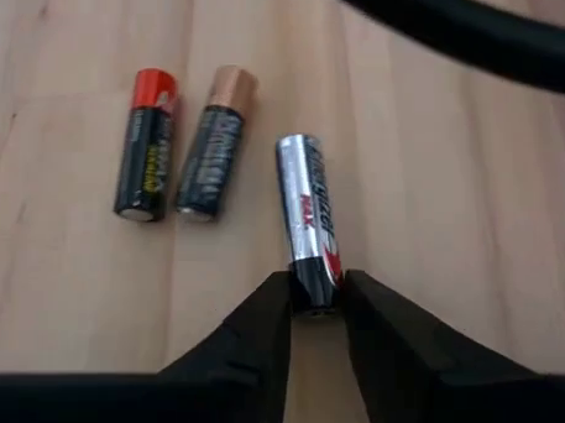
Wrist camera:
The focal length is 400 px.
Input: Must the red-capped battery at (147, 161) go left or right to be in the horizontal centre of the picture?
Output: right
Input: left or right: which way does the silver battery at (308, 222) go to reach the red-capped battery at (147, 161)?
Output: left
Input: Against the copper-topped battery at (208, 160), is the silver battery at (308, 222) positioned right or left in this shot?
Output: right
